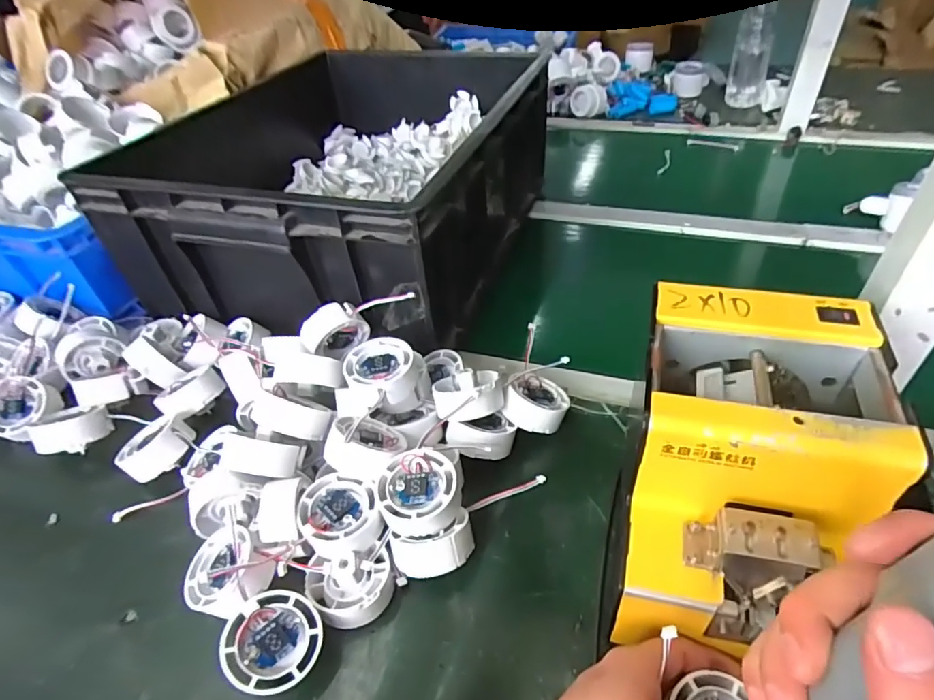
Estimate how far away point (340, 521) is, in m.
0.344
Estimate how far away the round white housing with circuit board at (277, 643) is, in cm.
31.4
